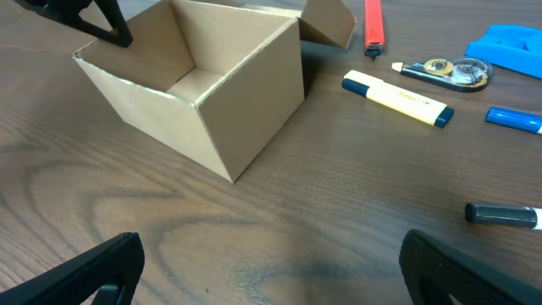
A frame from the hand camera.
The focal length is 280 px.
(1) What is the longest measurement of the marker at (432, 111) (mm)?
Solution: Roughly 116 mm at its longest.
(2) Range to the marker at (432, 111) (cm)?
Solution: The marker at (432, 111) sits about 26.2 cm away.
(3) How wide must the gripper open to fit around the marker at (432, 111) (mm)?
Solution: 23 mm
